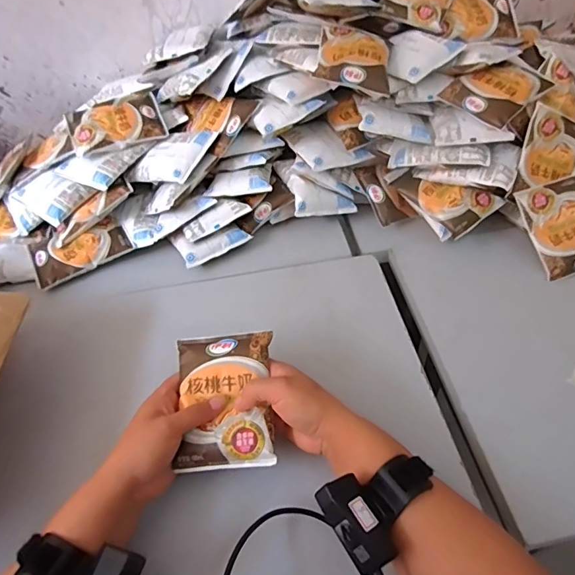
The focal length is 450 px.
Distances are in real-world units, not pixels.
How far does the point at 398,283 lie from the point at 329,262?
0.329 feet

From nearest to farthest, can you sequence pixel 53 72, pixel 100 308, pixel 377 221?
pixel 100 308, pixel 377 221, pixel 53 72

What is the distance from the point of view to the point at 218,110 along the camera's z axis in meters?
0.692

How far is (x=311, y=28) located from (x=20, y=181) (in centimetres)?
47.9

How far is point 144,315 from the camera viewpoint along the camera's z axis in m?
0.578

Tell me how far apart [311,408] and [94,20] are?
71.6 cm

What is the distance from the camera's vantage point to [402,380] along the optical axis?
498 millimetres

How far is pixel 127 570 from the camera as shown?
0.332 m

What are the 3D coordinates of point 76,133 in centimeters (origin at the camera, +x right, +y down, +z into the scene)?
(-29.8, -21.8, 67.9)

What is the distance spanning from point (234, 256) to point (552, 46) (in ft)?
1.902

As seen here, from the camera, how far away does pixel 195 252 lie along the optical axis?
2.079 feet

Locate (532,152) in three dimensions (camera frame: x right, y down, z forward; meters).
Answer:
(0.330, -0.180, 0.605)

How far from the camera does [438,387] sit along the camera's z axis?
50.2 centimetres

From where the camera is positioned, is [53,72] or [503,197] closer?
[503,197]

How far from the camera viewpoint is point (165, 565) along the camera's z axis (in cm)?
38.8

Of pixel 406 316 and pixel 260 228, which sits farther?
pixel 260 228

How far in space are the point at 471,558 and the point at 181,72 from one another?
0.716m

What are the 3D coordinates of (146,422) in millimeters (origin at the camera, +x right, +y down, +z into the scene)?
(-124, 120, 405)

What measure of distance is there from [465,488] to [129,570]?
0.994 feet

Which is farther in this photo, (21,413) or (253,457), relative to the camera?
(21,413)

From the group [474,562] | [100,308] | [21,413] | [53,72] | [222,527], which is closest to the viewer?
[474,562]

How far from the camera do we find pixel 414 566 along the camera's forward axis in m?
0.334

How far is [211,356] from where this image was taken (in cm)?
45.3
